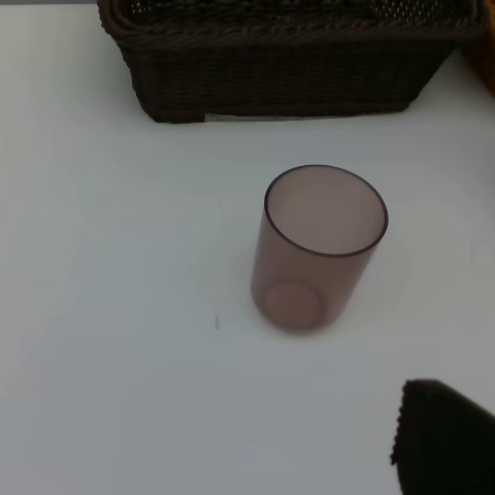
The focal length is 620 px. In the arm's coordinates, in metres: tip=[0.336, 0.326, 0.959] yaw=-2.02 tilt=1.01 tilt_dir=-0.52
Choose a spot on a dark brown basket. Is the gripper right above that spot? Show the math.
Dark brown basket: pixel (202, 57)
Going straight down, the gripper lands: below the image
Gap right in the image ≈ 0.038 m
Gap up in the image ≈ 0.338 m
Image right, in the arm's axes = (cos(yaw), sin(yaw)) = (cos(-2.02), sin(-2.02)) = (-0.434, -0.901)
Image up, in the arm's axes = (-sin(yaw), cos(yaw)) = (0.901, -0.434)
Move = gap right × image right + gap up × image up = 0.038 × (-0.434, -0.901) + 0.338 × (0.901, -0.434) = (0.288, -0.181) m
Target = tip + move = (0.336, 0.326) + (0.288, -0.181) = (0.624, 0.145) m
Length of the move = √(0.288² + (-0.181)²) = 0.340 m
Lined up (within 0.02 m)? 0.340 ≥ 0.02, so no
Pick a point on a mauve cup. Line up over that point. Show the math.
Mauve cup: pixel (326, 217)
Going straight down, the gripper lands: below the image
Gap right in the image ≈ 0.111 m
Gap up in the image ≈ 0.191 m
Image right, in the arm's axes = (cos(yaw), sin(yaw)) = (cos(-2.02), sin(-2.02)) = (-0.434, -0.901)
Image up, in the arm's axes = (-sin(yaw), cos(yaw)) = (0.901, -0.434)
Move = gap right × image right + gap up × image up = 0.111 × (-0.434, -0.901) + 0.191 × (0.901, -0.434) = (0.124, -0.183) m
Target = tip + move = (0.336, 0.326) + (0.124, -0.183) = (0.460, 0.143) m
Length of the move = √(0.124² + (-0.183)²) = 0.221 m
Already lined up (within 0.02 m)? 0.221 ≥ 0.02, so no
